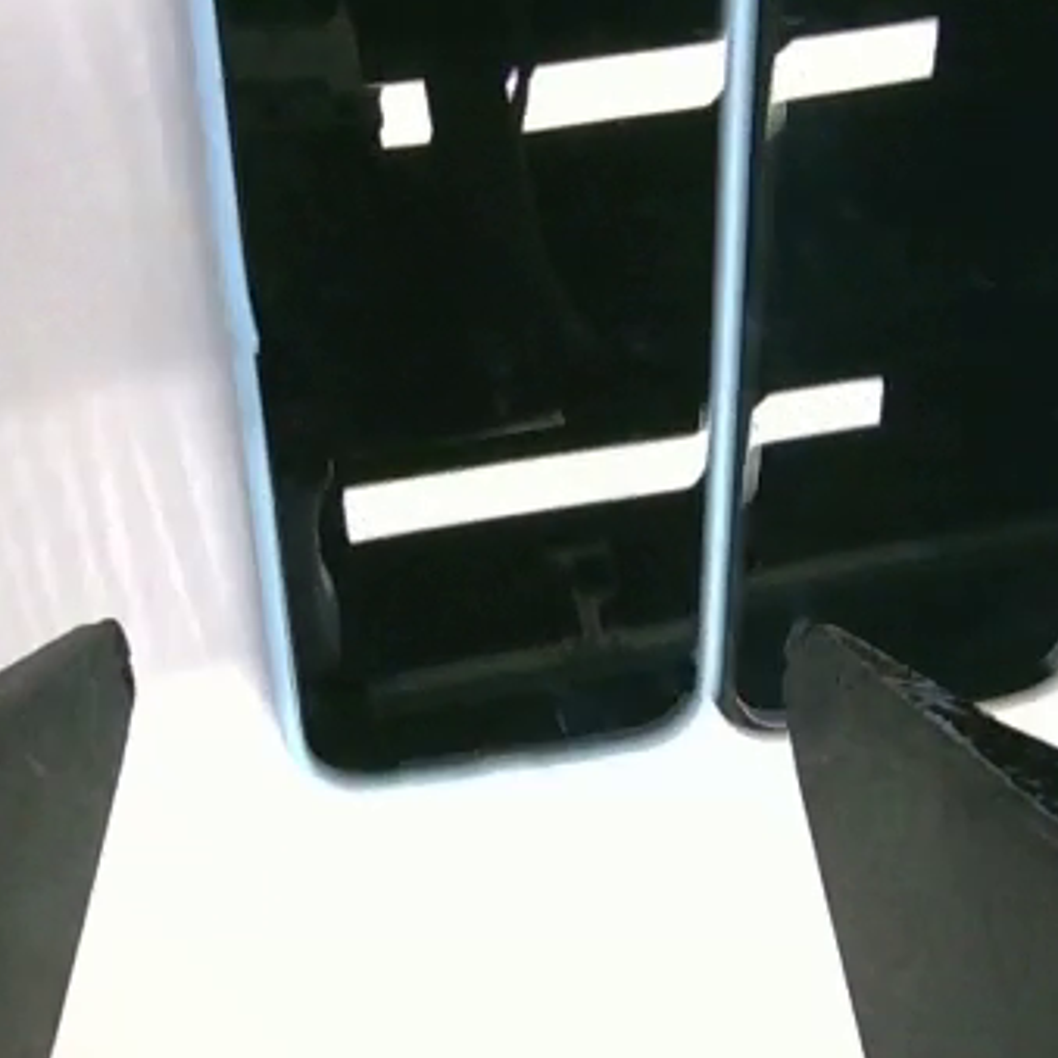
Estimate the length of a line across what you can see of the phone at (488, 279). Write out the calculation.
True size ≈ 8.0 cm
Opposite edges: (221, 286), (739, 273)
Size in the image = sqrt((739 - 221)^2 + (286 - 273)^2) = 518 px
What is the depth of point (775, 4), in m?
0.176
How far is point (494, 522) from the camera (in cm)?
20.3
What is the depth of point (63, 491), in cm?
19.6
